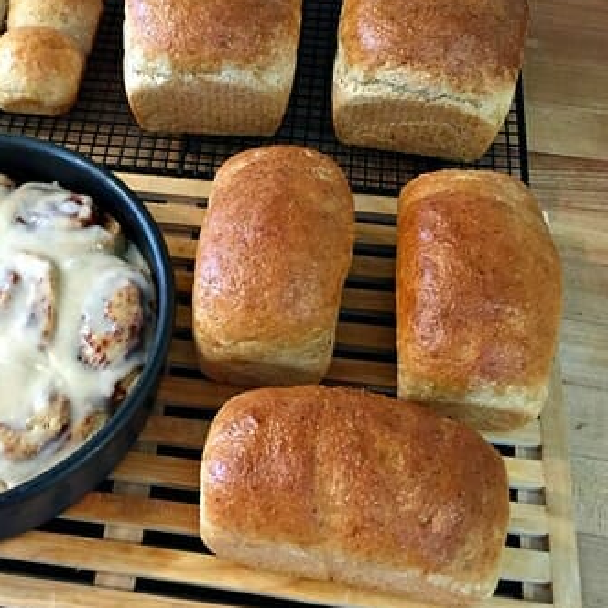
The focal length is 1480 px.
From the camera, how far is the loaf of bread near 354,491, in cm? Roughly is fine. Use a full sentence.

The distance between the lens and the loaf of bread near 354,491 is 80 cm.

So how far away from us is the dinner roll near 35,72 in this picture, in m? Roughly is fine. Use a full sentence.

Measured from the camera, the dinner roll near 35,72 is 1.04 m away.

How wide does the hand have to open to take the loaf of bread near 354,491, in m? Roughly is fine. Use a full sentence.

The loaf of bread near 354,491 is approximately 0.10 m in width.

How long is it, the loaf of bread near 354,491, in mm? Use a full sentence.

The maximum extent of the loaf of bread near 354,491 is roughly 168 mm.

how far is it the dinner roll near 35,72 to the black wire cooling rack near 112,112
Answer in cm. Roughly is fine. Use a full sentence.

Measured point to point, the dinner roll near 35,72 and the black wire cooling rack near 112,112 are 7 cm apart.

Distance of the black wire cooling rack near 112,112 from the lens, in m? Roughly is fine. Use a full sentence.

From the viewpoint of this photo, the black wire cooling rack near 112,112 is 1.09 m away.

